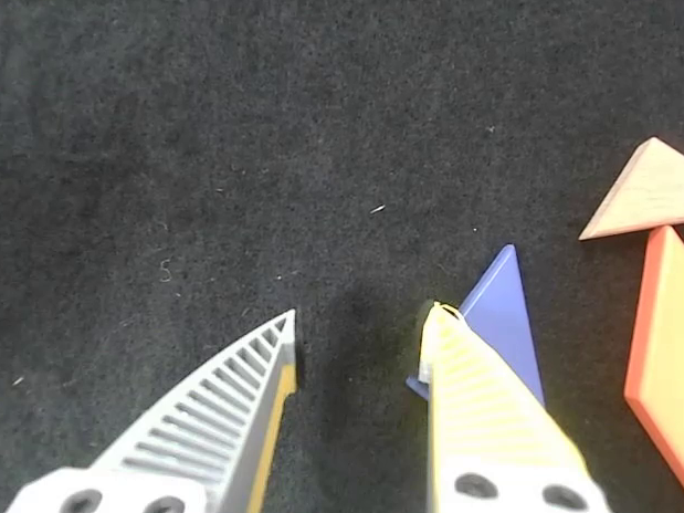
farthest of the purple triangle at pixel 505,317 and pixel 272,379: The purple triangle at pixel 505,317.
pixel 311,165 depth estimate: 5.9 inches.
the purple triangle at pixel 505,317 → pixel 42,191 length: 5.5 inches.
pixel 209,89 depth value: 6.0 inches.
